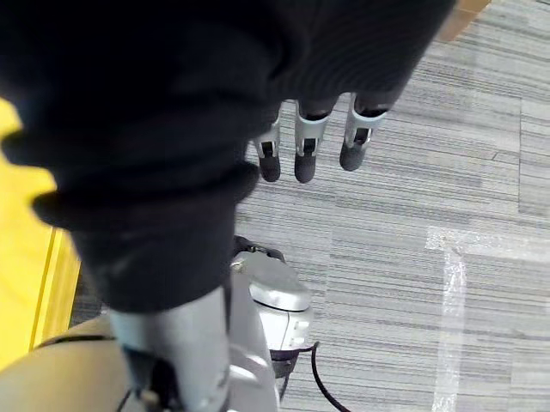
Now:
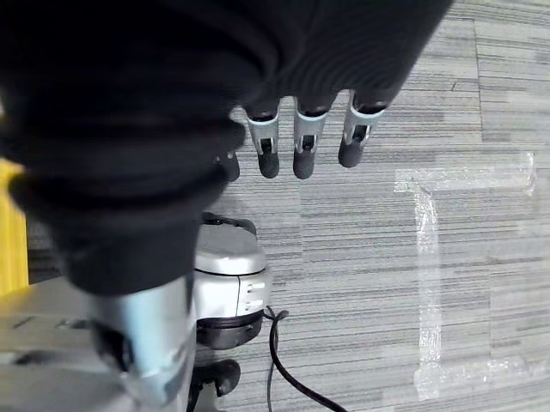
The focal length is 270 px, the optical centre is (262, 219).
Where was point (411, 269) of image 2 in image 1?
[432, 328]
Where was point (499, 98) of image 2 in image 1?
[539, 174]
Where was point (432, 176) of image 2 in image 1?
[465, 238]
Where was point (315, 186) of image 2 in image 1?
[347, 229]
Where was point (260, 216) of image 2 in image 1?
[290, 249]
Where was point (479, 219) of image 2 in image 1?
[508, 289]
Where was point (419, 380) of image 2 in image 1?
out of view
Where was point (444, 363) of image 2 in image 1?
out of view
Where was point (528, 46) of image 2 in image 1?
out of view
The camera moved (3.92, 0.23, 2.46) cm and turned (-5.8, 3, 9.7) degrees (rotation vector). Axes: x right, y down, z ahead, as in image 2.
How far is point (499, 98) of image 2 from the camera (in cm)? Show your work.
In image 1: (539, 174)
Lens distortion: small
Without the rotation = (539, 174) rotated by (5.8, -3, -9.7) degrees = (506, 104)
Parallax in x = 506 - 499 = 7 px, too small to triangulate
Depth: about 63.8 cm
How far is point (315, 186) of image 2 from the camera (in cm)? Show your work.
In image 1: (347, 229)
Lens distortion: small
Without the rotation = (347, 229) rotated by (5.8, -3, -9.7) degrees = (330, 189)
Parallax in x = 330 - 315 = 15 px
Pixels from centre = 330 - 262 = 68 px
Depth = (focal length * move right - pixels from centre * move ahead) / parallax = (270 * 3.92 - 68 * 2.46) / 15 = (1058.4 - 167.28) / 15 = 891.12 / 15 = 59.4 cm
